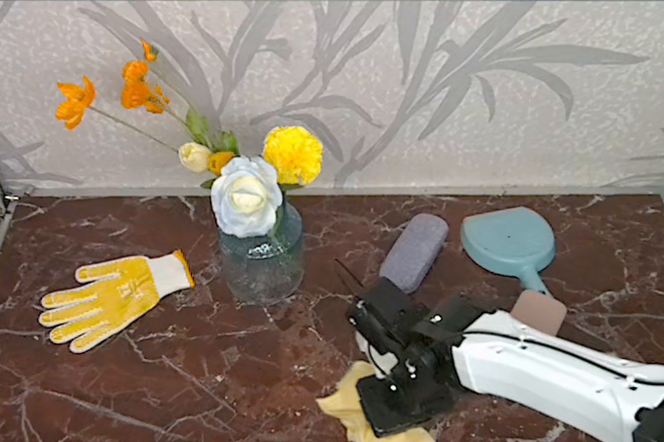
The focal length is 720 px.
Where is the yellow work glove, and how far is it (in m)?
(109, 294), 1.095 m
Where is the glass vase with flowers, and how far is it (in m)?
(261, 233), 0.786 m
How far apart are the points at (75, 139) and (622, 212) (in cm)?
91.9
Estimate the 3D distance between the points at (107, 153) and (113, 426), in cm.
48.0
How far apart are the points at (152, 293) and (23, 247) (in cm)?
24.9
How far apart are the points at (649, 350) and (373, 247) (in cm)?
43.4
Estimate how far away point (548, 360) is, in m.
0.581
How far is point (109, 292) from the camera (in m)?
1.097
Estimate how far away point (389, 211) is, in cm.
121.4
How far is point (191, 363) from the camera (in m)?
1.025
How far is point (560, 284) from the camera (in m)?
1.109
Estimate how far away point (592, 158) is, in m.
1.233
